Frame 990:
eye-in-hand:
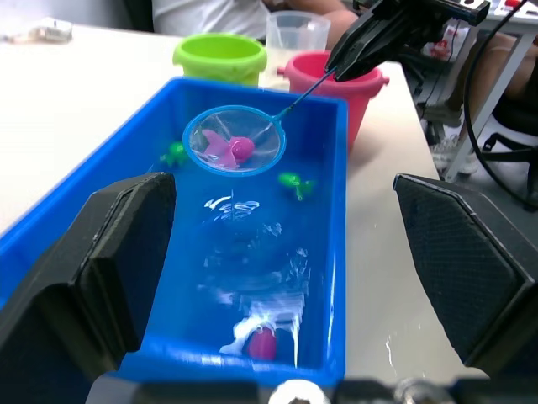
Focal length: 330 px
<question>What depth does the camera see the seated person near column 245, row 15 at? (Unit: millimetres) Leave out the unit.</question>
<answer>868</answer>
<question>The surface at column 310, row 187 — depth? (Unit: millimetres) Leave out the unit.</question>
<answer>309</answer>
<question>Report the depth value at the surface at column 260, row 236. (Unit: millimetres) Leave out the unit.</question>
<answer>262</answer>
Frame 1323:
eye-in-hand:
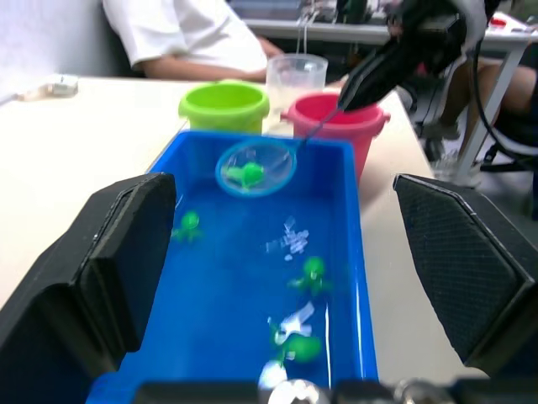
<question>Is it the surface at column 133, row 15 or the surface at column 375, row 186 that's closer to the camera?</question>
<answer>surface at column 375, row 186</answer>
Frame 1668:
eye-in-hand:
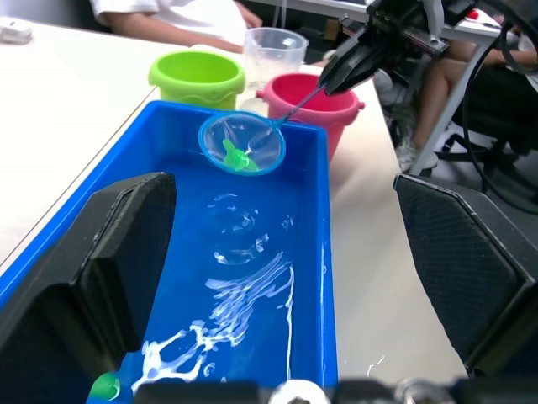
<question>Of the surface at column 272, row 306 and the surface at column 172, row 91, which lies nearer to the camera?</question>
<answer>surface at column 272, row 306</answer>
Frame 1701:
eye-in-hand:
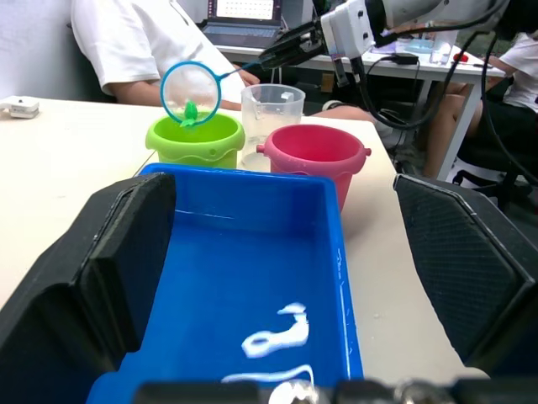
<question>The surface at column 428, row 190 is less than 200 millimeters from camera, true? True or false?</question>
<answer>true</answer>
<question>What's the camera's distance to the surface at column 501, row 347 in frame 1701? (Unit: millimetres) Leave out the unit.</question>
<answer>62</answer>
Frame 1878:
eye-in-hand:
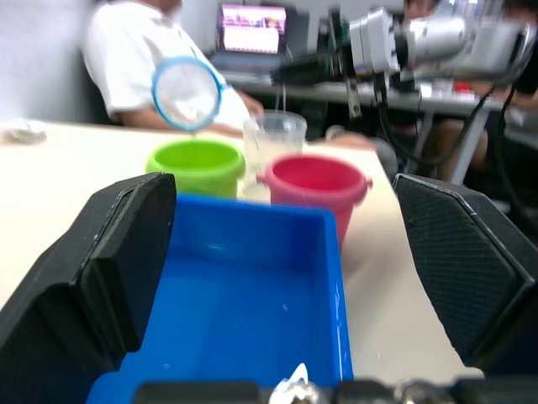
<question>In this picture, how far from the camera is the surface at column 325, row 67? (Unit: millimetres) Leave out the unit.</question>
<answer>360</answer>
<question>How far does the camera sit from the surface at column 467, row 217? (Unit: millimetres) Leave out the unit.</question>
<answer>67</answer>
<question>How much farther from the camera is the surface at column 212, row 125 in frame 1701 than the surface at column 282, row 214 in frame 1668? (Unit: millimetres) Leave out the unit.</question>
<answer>74</answer>
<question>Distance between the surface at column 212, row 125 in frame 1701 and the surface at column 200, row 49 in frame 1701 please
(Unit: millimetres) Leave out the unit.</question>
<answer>698</answer>
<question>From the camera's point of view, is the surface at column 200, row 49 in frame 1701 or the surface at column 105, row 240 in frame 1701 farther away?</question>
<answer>surface at column 200, row 49 in frame 1701</answer>
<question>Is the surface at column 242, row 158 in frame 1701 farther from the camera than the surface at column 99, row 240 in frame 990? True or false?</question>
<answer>true</answer>
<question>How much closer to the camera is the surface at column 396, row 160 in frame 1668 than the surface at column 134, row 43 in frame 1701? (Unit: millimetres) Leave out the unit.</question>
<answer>381</answer>
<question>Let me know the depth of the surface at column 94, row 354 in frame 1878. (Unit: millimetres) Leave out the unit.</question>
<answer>63</answer>
